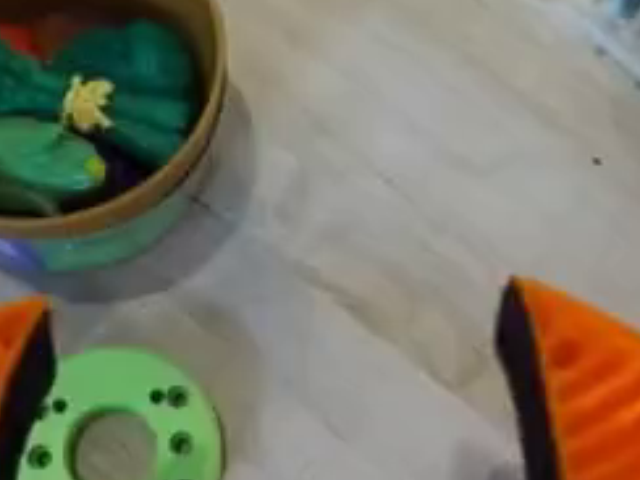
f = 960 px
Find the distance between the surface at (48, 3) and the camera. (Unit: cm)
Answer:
approx. 42.0 centimeters
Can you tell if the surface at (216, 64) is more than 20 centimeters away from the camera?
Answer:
yes
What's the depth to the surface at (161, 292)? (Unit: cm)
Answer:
approx. 42.5 centimeters
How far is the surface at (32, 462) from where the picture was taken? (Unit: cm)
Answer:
approx. 37.9 centimeters
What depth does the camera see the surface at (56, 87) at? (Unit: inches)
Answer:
approx. 14.1 inches
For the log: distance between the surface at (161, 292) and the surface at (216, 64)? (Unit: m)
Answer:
approx. 0.116 meters
